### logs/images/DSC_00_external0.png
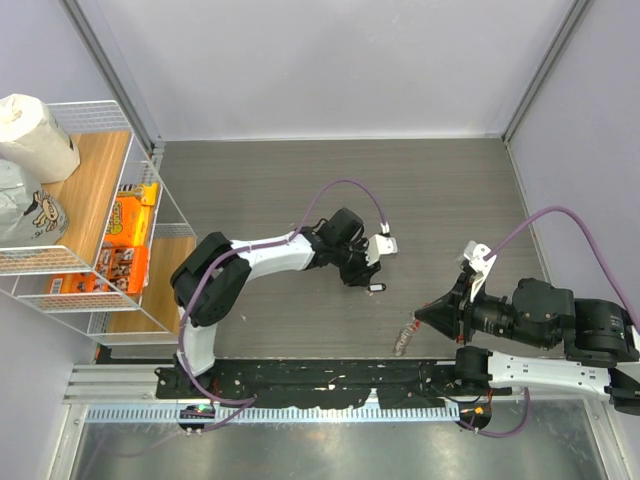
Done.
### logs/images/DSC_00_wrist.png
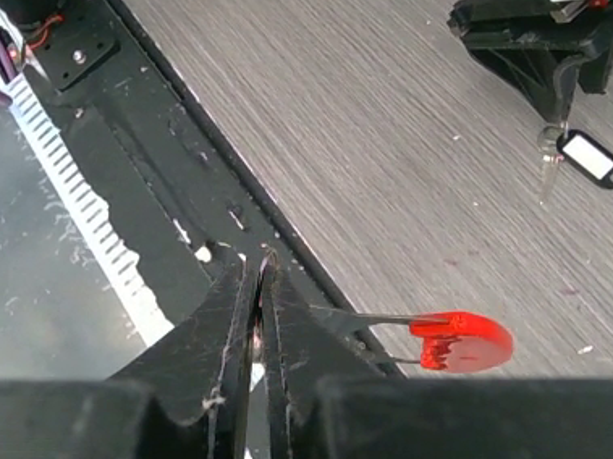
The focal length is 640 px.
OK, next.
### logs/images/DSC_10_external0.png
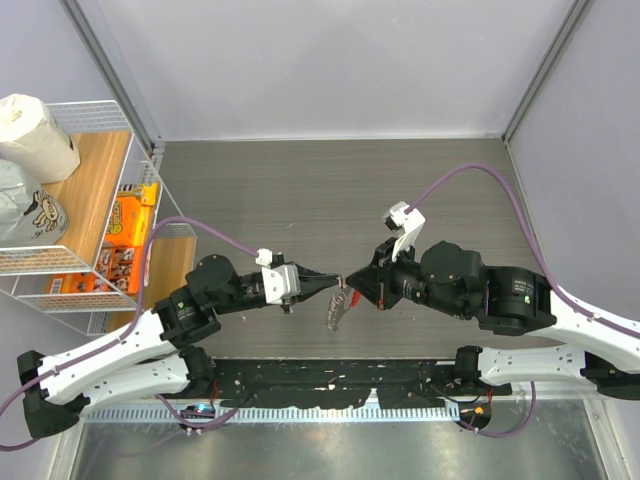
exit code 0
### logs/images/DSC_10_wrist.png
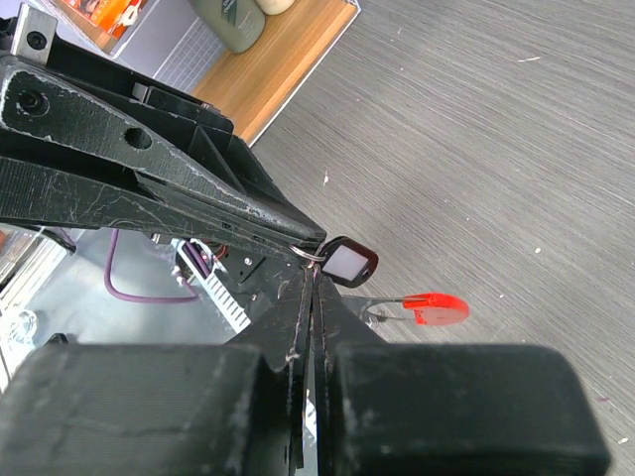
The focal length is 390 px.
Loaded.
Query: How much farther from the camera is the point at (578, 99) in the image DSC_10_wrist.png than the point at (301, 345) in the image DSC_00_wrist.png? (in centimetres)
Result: 33.9 cm
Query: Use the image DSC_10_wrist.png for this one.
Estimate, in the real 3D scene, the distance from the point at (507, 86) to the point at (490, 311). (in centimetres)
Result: ~27.6 cm
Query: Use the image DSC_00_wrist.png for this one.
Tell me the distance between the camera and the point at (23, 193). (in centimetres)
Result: ~52.7 cm
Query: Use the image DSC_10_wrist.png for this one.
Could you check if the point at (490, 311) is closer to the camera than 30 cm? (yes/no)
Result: no
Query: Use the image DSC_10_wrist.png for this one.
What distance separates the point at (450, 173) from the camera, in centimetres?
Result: ~47.4 cm
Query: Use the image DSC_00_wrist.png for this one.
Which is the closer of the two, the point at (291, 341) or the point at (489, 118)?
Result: the point at (291, 341)
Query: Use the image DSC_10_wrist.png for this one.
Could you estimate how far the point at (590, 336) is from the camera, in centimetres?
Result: ~37.2 cm
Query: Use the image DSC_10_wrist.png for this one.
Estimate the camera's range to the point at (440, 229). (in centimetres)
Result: ~46.1 cm
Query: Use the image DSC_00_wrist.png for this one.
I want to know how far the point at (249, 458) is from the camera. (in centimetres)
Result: ~42.4 cm
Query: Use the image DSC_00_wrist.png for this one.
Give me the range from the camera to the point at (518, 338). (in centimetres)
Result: ~40.1 cm
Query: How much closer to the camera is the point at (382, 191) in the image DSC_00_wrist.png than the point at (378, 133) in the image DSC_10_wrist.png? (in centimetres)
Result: 8.5 cm
